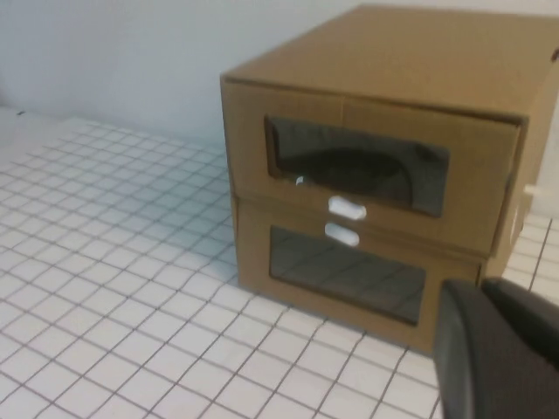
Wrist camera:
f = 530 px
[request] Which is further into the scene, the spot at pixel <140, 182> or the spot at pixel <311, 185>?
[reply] spot at pixel <140, 182>
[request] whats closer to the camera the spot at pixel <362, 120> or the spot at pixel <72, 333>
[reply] spot at pixel <362, 120>
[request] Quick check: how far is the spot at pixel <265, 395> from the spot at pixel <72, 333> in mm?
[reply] 254
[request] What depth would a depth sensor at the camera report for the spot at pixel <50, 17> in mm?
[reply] 1130
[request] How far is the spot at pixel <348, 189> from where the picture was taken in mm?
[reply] 513
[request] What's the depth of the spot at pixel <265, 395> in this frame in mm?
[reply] 535
